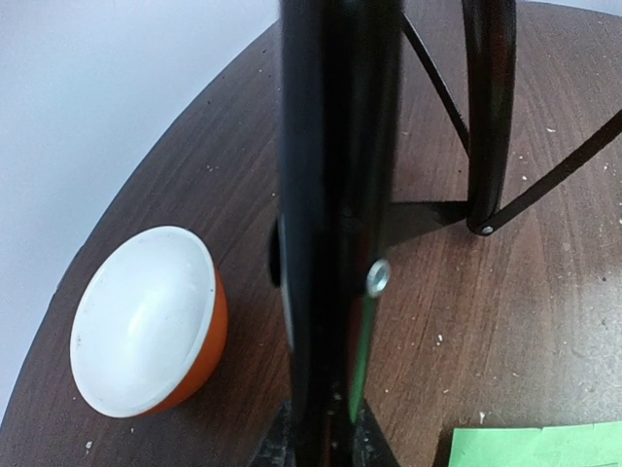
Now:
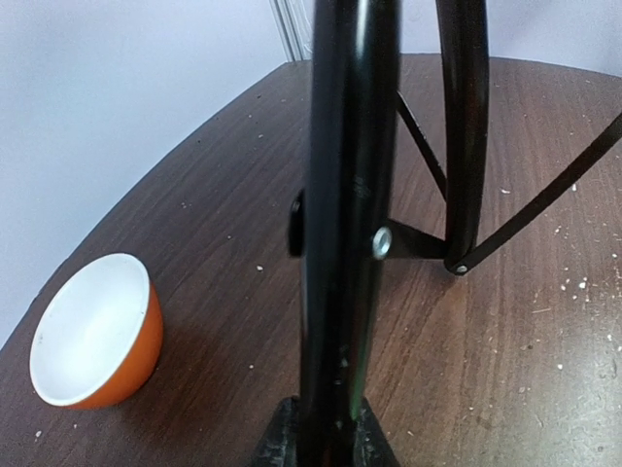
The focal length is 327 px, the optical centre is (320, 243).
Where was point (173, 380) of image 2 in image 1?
[244, 361]
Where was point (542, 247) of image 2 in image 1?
[596, 183]
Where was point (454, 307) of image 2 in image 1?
[530, 245]
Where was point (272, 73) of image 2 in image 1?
[271, 27]
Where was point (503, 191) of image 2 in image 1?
[549, 130]
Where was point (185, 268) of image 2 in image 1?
[228, 234]
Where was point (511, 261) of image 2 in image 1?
[572, 196]
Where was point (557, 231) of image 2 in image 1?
[605, 168]
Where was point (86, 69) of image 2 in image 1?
[79, 40]
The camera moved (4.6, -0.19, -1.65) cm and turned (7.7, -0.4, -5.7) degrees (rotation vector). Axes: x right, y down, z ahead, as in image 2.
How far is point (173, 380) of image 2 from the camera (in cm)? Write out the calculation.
In image 1: (244, 361)
Lens distortion: too large to triangulate
Depth: about 19.3 cm
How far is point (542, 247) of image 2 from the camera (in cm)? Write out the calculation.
In image 1: (596, 183)
Lens distortion: too large to triangulate
Depth: about 19.2 cm
